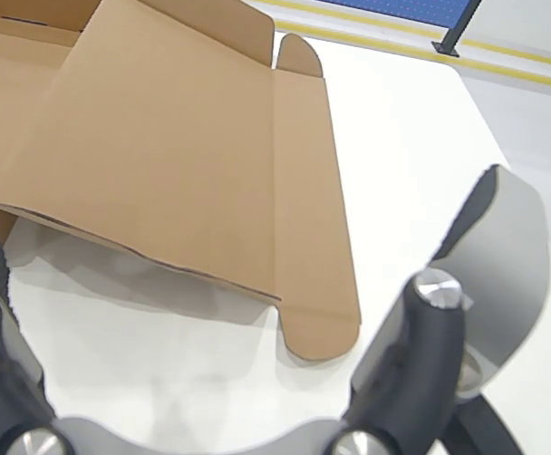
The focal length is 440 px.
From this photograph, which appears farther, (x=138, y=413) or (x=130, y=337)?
(x=130, y=337)

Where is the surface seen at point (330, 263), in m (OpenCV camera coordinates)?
(0.043, 0.028, 0.360)

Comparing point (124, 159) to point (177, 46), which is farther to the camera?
point (177, 46)

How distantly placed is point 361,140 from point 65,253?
1.038 feet

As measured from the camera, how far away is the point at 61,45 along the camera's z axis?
43.4 centimetres

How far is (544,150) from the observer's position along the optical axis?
203.3 centimetres

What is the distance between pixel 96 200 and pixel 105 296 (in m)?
0.07

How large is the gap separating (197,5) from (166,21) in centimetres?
4.0

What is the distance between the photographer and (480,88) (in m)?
2.25

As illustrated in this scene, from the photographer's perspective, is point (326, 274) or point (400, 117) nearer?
point (326, 274)

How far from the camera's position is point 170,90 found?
37.5 cm

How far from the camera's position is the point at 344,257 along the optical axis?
0.37 m

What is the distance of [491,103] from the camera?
218.3 cm

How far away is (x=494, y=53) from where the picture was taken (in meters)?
2.57

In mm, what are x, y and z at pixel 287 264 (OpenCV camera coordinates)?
(9, 28, 345)

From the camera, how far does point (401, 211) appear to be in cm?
42.4

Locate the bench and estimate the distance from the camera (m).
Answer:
(427,140), 0.503 m

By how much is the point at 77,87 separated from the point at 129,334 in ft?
0.63
